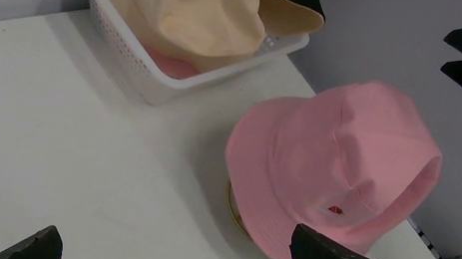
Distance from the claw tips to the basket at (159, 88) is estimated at 0.42 metres.
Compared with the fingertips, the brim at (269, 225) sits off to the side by 0.12 metres to the right.
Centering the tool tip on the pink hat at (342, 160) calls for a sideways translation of 0.17 metres to the right.
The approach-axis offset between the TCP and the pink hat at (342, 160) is 0.20 metres.
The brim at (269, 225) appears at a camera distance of 0.48 metres.
